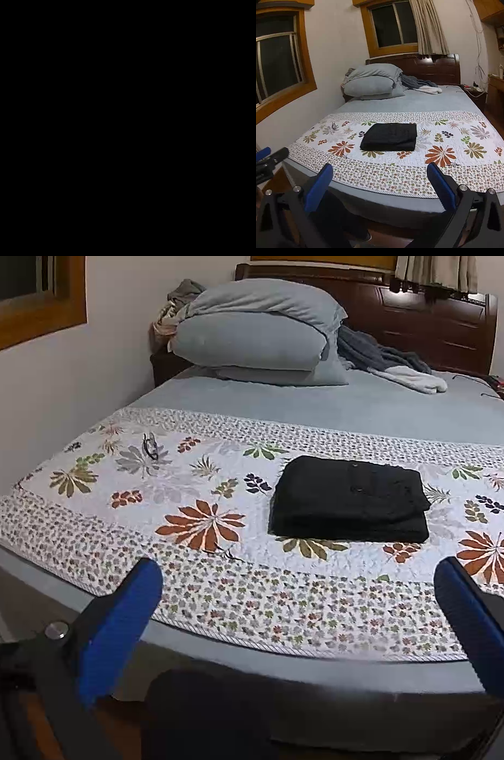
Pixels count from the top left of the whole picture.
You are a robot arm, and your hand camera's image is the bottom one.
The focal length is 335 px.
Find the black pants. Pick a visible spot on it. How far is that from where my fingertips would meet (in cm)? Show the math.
Where the fingertips would meet: at (298, 558), depth ≈ 13.1 cm
Black pants: at (349, 497), depth ≈ 69.7 cm
Ahead = object depth - fingertip depth = 69.7 - 13.1 = 56.6 cm
Right of the fingertips ≈ 10.7 cm
Down from the fingertips ≈ 2.1 cm
Total distance = sqrt(ahead^2 + right^2 + down^2) = sqrt(56.6^2 + 10.7^2 + 2.1^2) = 57.6 cm
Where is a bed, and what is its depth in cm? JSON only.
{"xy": [351, 396], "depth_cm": 143.6}
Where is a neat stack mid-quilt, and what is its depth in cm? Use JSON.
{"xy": [210, 591], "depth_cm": 51.8}
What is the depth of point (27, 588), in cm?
47.7
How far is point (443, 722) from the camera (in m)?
0.41
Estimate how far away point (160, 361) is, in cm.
211.7
